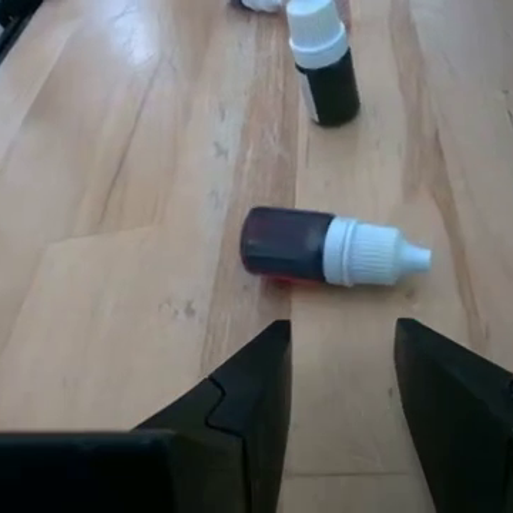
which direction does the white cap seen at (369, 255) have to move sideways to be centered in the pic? left
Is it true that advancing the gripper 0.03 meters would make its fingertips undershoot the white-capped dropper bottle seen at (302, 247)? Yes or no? no
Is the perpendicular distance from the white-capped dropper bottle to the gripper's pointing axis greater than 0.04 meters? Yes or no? no
